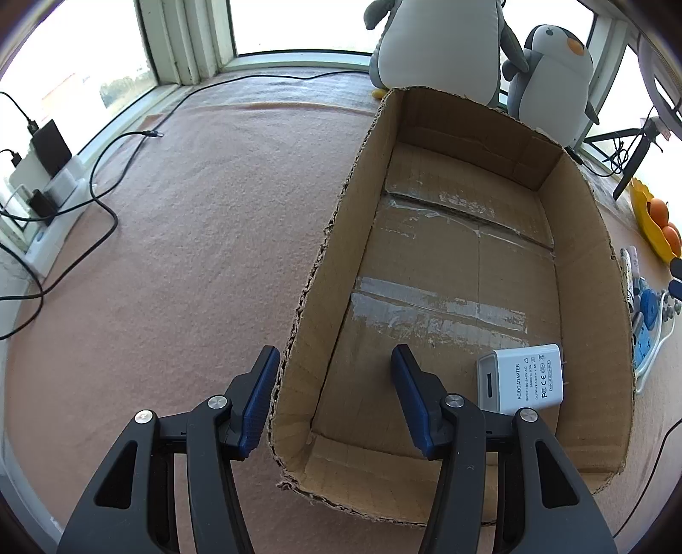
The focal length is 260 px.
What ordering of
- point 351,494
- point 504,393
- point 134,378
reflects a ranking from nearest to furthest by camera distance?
point 351,494 < point 504,393 < point 134,378

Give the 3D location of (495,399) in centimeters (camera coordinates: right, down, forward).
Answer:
(7.4, 5.4, 9.7)

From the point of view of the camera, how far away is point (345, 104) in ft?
0.858

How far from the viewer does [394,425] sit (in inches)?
4.42

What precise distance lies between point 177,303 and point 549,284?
26.1 centimetres

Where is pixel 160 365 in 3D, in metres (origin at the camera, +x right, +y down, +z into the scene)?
(-0.104, 0.048, 0.126)

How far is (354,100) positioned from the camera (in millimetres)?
268

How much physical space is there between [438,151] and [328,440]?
0.790ft

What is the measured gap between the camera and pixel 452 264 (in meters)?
0.154

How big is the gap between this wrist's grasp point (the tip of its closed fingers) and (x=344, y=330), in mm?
12

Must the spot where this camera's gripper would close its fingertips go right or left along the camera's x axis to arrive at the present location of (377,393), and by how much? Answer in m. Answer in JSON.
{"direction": "right", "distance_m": 0.020}

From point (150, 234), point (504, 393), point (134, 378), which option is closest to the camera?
point (504, 393)

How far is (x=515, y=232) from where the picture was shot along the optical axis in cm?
16.8

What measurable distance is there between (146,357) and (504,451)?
18.4 cm

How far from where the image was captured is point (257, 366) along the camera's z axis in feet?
0.313

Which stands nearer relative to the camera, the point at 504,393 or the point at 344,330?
the point at 504,393

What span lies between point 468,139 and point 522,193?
0.237ft

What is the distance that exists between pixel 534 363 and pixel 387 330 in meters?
0.082

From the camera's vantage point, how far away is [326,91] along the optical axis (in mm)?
283

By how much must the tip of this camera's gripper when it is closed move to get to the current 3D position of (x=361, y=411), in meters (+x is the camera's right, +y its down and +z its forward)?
(0.013, 0.026, -0.015)

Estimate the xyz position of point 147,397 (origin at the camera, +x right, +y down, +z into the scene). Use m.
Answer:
(-0.113, 0.068, 0.116)

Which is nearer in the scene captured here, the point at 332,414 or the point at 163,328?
the point at 332,414

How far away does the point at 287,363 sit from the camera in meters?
0.069

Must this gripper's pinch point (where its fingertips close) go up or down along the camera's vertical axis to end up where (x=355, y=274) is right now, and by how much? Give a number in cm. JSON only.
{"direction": "up", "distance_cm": 4.0}

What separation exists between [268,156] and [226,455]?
0.220 metres

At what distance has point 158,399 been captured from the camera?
11.7 centimetres
